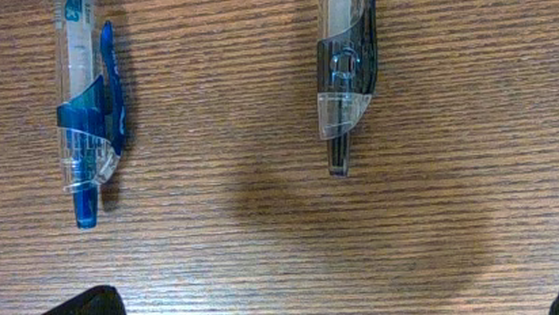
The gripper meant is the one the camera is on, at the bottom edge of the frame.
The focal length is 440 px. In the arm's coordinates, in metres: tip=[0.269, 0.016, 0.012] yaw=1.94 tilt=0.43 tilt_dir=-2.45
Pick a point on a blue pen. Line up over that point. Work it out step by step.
Blue pen: at (91, 117)
Where the gripper would land: (354, 275)
Offset right in the picture: about -0.069 m
Offset up in the picture: about 0.042 m
Picture right, in the arm's axes = (cos(yaw), sin(yaw)) = (cos(1.94), sin(1.94)) = (-0.361, 0.933)
Picture up, in the arm's axes = (-sin(yaw), cos(yaw)) = (-0.933, -0.361)
Move = offset right * picture right + offset up * picture up = -0.069 * (-0.361, 0.933) + 0.042 * (-0.933, -0.361) = (-0.014, -0.080) m
Target = tip + move = (0.269, 0.016) + (-0.014, -0.080) = (0.255, -0.064) m
Length of the move = sqrt((-0.014)^2 + (-0.080)^2) = 0.081 m
Lined up to begin with (within 0.02 m)? 0.081 >= 0.02, so no
